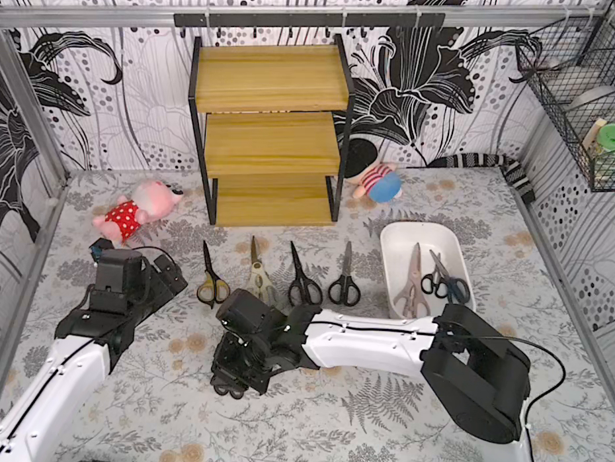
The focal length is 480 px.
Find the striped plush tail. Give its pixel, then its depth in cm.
(512, 167), 123.4 cm
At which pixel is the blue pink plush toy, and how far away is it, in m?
(381, 184), 1.138 m
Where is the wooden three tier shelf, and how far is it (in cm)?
(270, 119), 113.4 cm
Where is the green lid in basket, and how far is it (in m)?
(612, 137), 0.810 m
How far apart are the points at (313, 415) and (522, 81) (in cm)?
85.4
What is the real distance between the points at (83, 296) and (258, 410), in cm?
39.1
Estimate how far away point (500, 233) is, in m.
1.119
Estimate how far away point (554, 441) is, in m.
0.823
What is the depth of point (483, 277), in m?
1.036
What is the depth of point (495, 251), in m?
1.082
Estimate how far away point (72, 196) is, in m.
1.191
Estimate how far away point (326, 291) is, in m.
1.014
